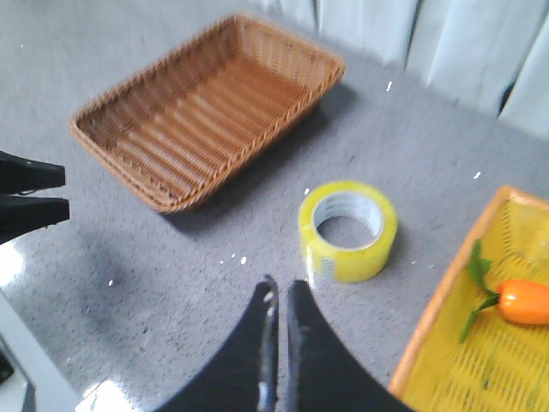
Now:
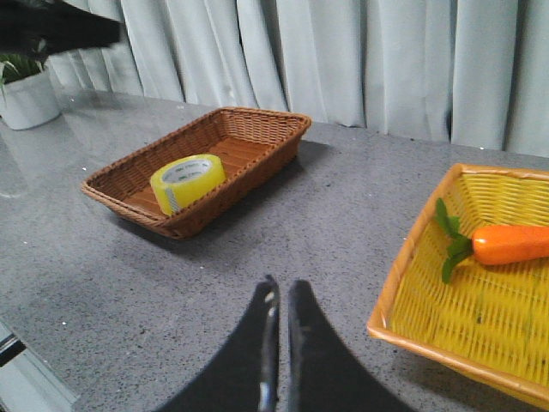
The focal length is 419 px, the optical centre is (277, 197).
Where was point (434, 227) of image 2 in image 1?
[465, 276]
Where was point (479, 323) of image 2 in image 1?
[485, 388]
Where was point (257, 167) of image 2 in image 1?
[276, 136]
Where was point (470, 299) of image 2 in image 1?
[482, 358]
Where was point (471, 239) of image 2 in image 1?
[499, 294]
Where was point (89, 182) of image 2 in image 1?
[79, 121]
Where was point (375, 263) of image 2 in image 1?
[390, 285]
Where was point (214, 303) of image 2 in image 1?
[219, 307]
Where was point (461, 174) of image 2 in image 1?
[508, 201]
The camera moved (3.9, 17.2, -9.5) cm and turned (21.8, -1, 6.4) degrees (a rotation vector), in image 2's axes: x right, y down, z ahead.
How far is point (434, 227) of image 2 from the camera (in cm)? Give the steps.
Same point in image 1: (465, 276)
Lens distortion: small
Corrected for the turn = (465, 276) rotated by (-21.8, 1, -6.4) degrees = (522, 437)
Disparity in y = 437 - 227 = 210 px
Pixels from centre = 437 - 197 = 240 px
Depth = (focal length × move down - pixels from centre × move ahead) / disparity = (419 × 17.2 - 240 × (-9.5)) / 210 = (7206.8 - (-2280)) / 210 = 9486.8 / 210 = 45.2 cm
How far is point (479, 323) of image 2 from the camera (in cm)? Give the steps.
Same point in image 1: (485, 388)
Lens distortion: small
Corrected for the turn = (485, 388) rotated by (-21.8, 1, -6.4) degrees = (596, 601)
Disparity in y = 601 - 323 = 278 px
Pixels from centre = 601 - 197 = 404 px
Depth = (focal length × move down - pixels from centre × move ahead) / disparity = (419 × 17.2 - 404 × (-9.5)) / 278 = (7206.8 - (-3838)) / 278 = 11044.8 / 278 = 39.7 cm
